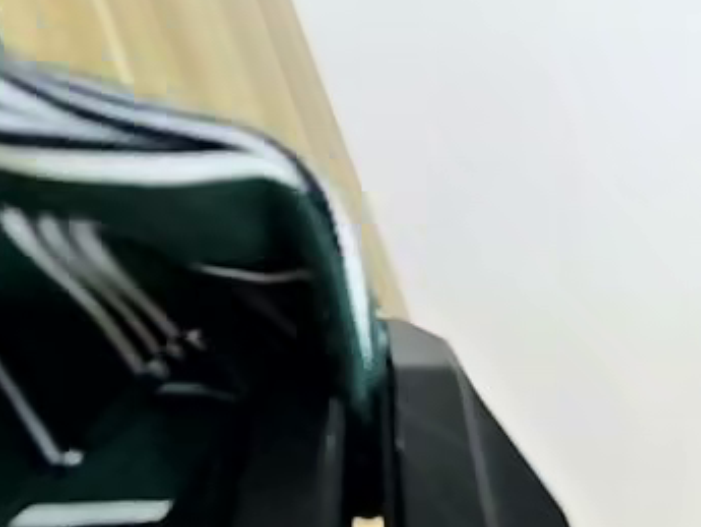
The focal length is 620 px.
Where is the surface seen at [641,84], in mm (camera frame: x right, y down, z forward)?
(260, -160, 586)

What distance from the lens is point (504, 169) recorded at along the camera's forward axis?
61.1 centimetres

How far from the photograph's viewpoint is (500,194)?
0.612 m

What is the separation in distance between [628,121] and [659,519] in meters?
0.373

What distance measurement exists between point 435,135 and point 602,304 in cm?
22.5

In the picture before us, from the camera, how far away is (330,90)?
648 mm

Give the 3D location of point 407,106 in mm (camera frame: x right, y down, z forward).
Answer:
(56, -155, 628)

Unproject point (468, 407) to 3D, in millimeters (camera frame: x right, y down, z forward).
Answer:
(13, 16, 70)

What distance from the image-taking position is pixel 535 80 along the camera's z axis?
1.978ft

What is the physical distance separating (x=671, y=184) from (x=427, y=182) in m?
0.215

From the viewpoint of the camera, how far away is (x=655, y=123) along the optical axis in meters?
0.584

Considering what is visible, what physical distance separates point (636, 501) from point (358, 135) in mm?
446

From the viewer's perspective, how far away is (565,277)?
60.3cm

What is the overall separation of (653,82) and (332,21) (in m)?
0.308

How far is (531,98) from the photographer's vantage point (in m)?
0.604

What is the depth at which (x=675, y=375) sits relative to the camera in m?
0.587

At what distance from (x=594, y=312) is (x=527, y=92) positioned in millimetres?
216

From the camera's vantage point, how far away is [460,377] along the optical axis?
0.074m
